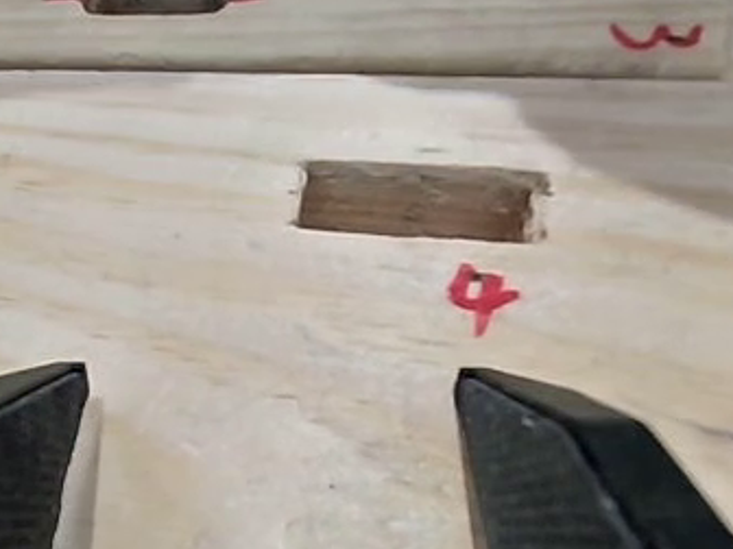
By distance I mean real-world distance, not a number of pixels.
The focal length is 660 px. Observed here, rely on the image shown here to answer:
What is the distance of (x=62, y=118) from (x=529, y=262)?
9.8 cm

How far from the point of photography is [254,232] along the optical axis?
0.403 feet

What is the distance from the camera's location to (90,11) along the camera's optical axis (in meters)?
0.162

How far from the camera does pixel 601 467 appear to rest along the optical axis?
0.067 metres

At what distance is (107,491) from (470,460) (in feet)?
0.185

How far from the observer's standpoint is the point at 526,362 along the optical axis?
0.110 metres

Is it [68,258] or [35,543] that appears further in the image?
[68,258]

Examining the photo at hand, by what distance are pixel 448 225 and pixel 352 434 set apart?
0.051 m

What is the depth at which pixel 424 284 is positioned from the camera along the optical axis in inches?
4.64

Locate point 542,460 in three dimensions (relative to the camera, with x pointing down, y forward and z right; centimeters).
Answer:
(2.1, 7.7, 2.0)

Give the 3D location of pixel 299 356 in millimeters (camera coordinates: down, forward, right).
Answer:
(14, 109, -11)

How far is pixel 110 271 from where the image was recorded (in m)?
0.118

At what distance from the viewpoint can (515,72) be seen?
152 millimetres

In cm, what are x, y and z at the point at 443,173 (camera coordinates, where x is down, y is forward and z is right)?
(-1.9, 13.1, 1.4)

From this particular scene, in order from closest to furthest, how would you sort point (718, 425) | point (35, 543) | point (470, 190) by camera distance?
point (35, 543) < point (718, 425) < point (470, 190)

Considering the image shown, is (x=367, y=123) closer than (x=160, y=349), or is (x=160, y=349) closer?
(x=160, y=349)

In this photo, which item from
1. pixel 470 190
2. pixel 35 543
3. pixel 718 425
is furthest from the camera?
pixel 470 190

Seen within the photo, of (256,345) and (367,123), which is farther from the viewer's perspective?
(367,123)

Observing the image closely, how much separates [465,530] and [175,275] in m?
0.066

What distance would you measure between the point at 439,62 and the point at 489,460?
0.095m

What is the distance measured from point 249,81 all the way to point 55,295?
0.064 m

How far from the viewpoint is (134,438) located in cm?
10.1

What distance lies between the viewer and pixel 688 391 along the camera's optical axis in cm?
10.7
